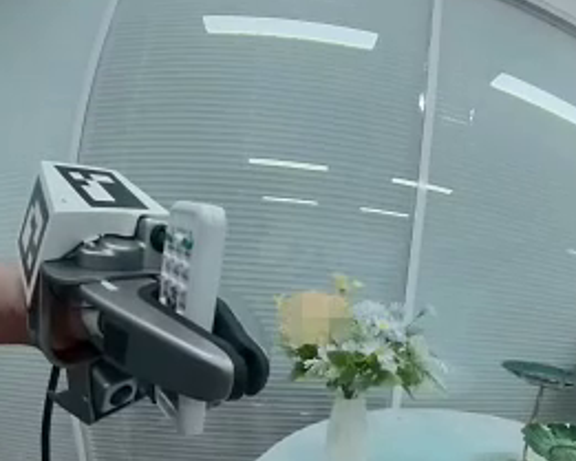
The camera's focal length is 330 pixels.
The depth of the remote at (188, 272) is 17.4 centimeters.
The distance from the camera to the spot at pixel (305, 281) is 102.6 centimeters.
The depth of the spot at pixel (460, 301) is 100.3 centimeters.
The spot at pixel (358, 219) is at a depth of 104.9 centimeters.
